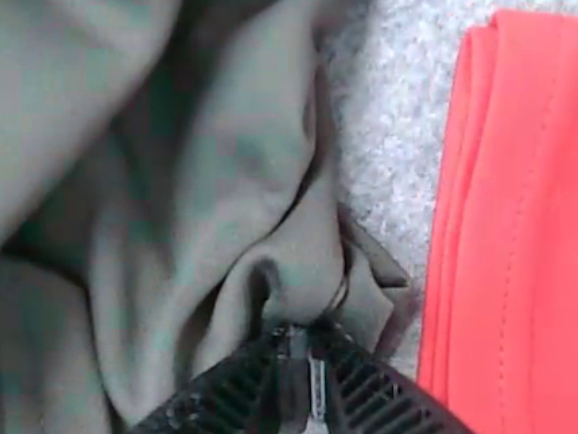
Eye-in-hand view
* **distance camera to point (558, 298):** 11.6 centimeters
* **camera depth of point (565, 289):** 11.6 centimeters
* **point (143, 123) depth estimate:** 11.2 centimeters
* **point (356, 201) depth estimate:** 12.1 centimeters
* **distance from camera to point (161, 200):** 11.4 centimeters
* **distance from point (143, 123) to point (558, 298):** 8.5 centimeters
